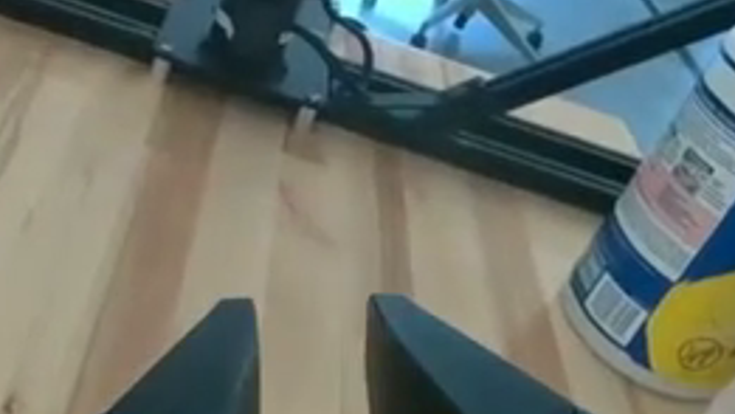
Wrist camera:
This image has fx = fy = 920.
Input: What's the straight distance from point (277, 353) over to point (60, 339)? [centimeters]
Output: 10.8
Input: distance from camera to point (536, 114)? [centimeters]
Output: 77.2
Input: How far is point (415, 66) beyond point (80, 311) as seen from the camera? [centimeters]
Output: 35.0
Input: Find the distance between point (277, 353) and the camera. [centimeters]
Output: 45.5
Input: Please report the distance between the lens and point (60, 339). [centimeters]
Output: 40.3
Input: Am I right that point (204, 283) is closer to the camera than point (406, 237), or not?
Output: yep
